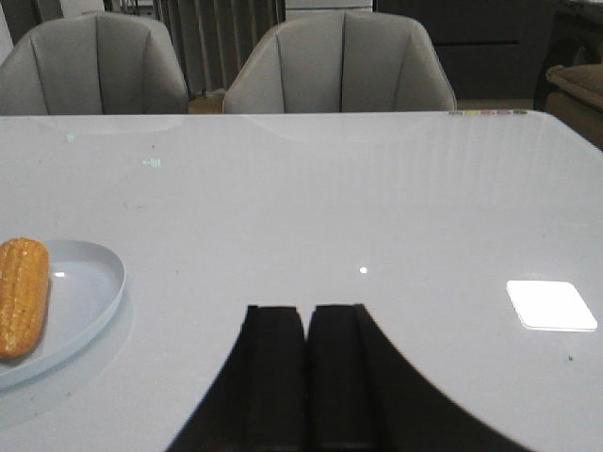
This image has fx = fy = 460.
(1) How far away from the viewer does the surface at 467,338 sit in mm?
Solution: around 356 millimetres
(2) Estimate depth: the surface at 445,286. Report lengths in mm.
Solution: around 411 millimetres
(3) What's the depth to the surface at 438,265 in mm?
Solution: around 440 millimetres
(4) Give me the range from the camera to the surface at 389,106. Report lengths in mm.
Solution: around 1027 millimetres
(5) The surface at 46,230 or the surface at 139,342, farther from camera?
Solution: the surface at 46,230
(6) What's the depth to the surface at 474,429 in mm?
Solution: around 68 millimetres
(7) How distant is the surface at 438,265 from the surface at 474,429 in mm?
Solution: around 387 millimetres
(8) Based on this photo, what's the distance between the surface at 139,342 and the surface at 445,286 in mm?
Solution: around 259 millimetres
